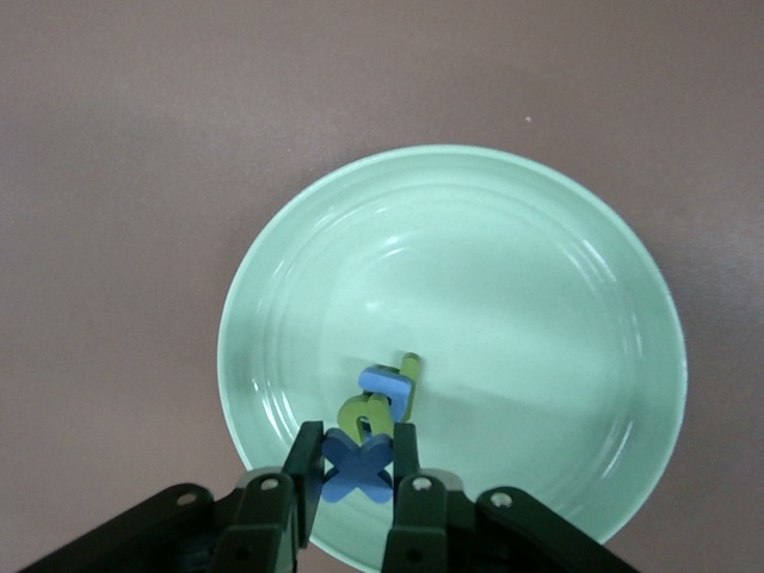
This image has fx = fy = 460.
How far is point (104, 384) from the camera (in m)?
0.25
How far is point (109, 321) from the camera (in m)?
0.25
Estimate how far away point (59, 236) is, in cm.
24.3
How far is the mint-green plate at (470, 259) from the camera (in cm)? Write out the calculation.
Physical span ≈ 19.1 cm
Edges: (233, 280), (686, 374)
Span in pixels = √((686 - 233)² + (374 - 280)²) = 463 px
Distance = focal length × physical span / span in pixels = 460 × 19.1 / 463 = 19.0 cm
